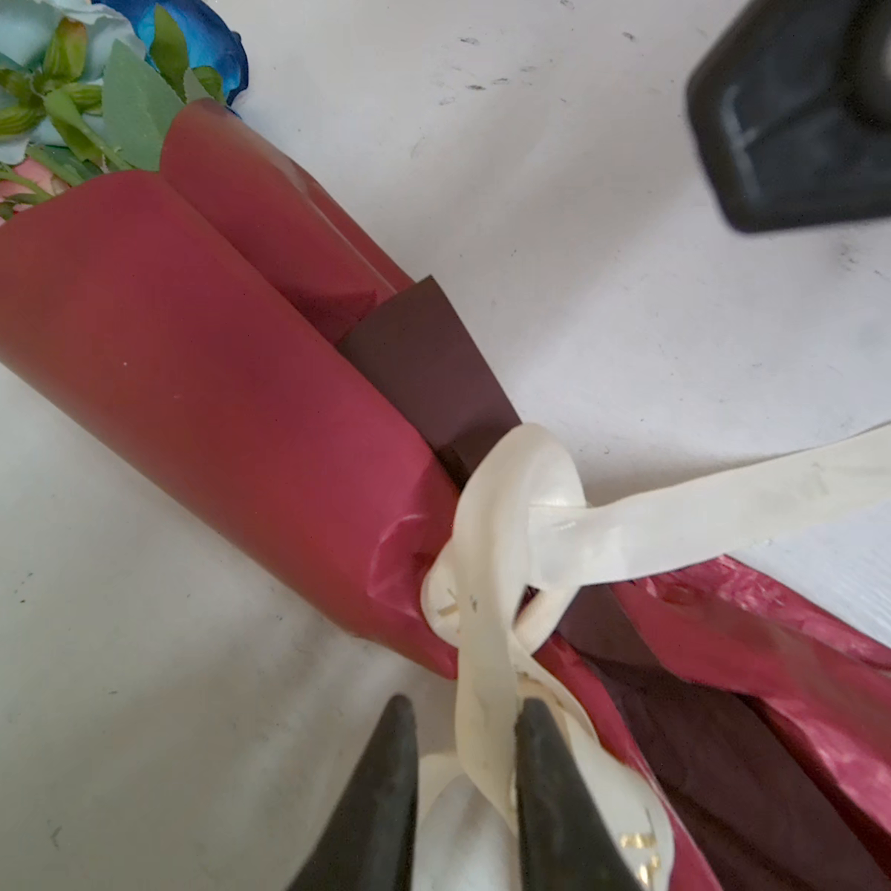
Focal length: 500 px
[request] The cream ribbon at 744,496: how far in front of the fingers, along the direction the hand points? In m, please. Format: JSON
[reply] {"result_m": 0.096}
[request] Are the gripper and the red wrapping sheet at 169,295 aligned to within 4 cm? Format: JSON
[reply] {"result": false}
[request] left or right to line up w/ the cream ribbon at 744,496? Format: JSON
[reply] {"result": "right"}
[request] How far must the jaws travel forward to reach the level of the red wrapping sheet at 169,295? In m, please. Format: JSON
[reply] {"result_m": 0.079}
